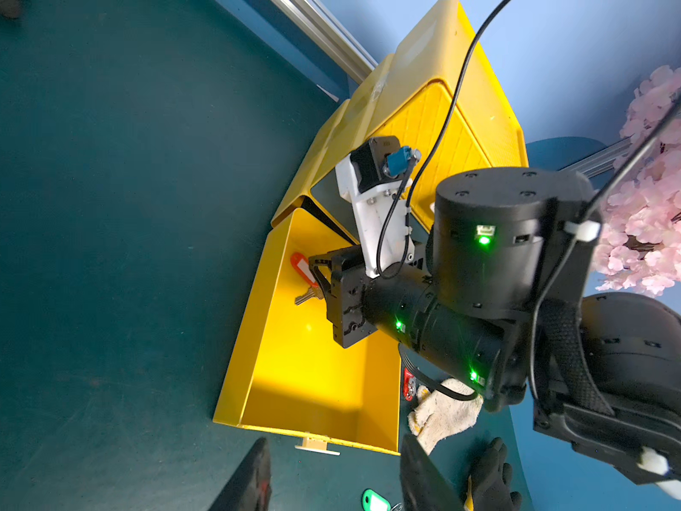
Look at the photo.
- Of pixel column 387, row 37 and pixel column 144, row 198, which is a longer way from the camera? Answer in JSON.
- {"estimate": "pixel column 387, row 37"}
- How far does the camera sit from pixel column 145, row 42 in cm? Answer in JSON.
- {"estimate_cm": 29.4}
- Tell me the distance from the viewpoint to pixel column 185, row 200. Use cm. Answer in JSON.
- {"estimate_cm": 27.3}
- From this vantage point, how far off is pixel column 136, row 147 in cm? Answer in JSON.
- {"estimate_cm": 25.9}
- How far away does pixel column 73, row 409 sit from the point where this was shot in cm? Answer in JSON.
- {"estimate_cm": 18.2}
